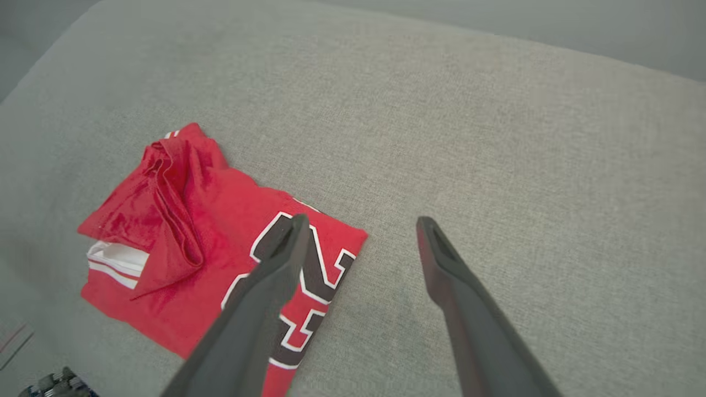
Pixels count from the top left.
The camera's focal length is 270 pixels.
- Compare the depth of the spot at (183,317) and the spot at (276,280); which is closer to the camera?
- the spot at (276,280)
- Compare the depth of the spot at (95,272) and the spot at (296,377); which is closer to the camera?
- the spot at (296,377)
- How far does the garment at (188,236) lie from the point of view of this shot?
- approx. 22.3 cm
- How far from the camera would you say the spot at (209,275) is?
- approx. 22.2 cm
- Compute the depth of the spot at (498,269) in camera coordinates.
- approx. 20.1 cm
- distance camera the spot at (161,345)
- approx. 22.3 cm
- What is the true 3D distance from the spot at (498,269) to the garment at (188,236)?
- approx. 24.6 cm
